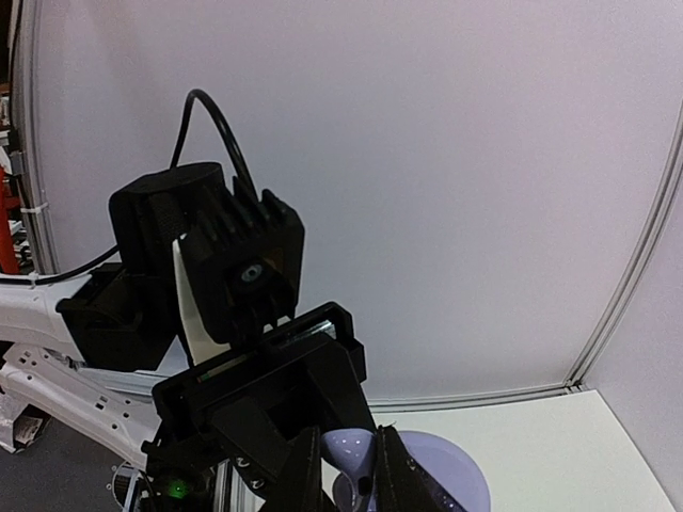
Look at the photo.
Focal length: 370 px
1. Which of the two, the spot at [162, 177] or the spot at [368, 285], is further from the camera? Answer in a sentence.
In this photo, of the spot at [162, 177] and the spot at [368, 285], the more distant one is the spot at [368, 285].
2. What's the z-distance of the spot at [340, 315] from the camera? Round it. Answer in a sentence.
As far as I can tell, the spot at [340, 315] is 7 in from the camera.
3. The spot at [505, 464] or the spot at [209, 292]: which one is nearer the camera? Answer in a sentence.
Of the two, the spot at [505, 464] and the spot at [209, 292], the one nearest the camera is the spot at [209, 292].
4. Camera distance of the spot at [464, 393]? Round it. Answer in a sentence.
Along the camera's viewing axis, the spot at [464, 393] is 26 in out.
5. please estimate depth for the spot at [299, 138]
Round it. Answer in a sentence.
The picture puts the spot at [299, 138] at a depth of 16 in.
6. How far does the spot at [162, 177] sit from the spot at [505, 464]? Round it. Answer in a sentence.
The real-world distance between the spot at [505, 464] and the spot at [162, 177] is approximately 23 in.
